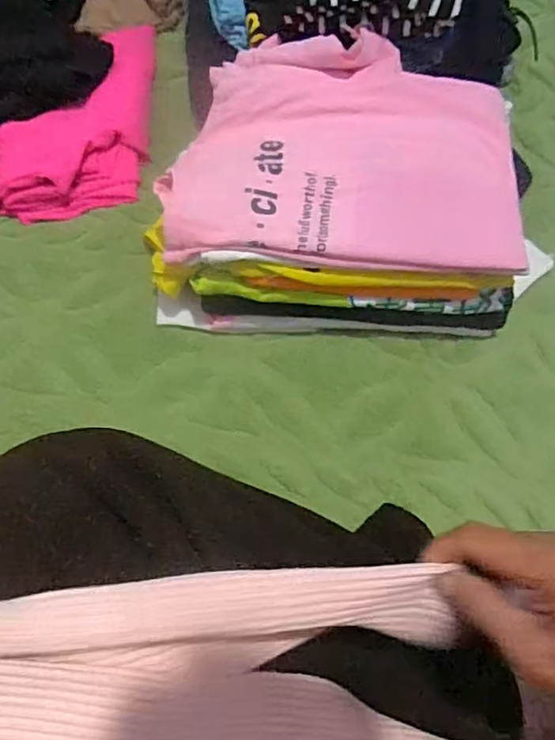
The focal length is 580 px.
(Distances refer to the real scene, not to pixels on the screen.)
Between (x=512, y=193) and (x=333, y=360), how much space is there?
0.635 ft

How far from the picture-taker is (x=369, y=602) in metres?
0.307

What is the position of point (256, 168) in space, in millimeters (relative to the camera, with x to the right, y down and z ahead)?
(-17, -160, 460)

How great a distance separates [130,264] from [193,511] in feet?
0.881

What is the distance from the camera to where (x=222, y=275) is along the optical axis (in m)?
0.457

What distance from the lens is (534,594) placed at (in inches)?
10.55

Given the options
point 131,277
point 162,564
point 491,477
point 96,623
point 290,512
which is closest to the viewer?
point 96,623

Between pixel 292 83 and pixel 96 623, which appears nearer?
pixel 96 623

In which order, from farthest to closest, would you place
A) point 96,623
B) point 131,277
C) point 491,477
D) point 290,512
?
point 131,277
point 491,477
point 290,512
point 96,623

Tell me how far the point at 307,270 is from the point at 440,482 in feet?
0.643

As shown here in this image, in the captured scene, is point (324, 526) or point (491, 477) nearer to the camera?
point (324, 526)

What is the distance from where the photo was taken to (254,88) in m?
0.495

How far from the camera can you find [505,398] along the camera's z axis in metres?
0.489

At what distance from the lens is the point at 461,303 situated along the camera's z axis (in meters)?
0.467

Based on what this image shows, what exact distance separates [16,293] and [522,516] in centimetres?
47.5

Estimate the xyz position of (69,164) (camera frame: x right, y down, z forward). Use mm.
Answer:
(-206, -203, 571)

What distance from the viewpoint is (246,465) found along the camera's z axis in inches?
17.98

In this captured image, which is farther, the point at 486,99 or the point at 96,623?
the point at 486,99

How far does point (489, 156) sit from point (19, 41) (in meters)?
0.517

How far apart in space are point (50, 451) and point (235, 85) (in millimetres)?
348

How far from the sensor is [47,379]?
494 millimetres

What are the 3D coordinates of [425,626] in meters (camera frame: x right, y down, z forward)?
(0.079, 0.137, 0.308)

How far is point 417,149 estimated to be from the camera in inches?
18.93
